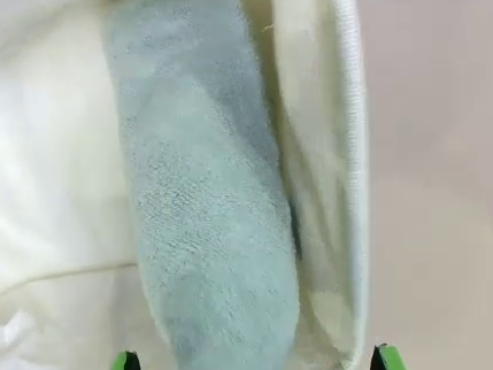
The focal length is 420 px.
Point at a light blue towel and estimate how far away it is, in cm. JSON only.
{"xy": [213, 215], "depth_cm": 15.7}
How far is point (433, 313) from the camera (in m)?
0.385
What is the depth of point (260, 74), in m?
0.206
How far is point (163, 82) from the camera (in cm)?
17.3
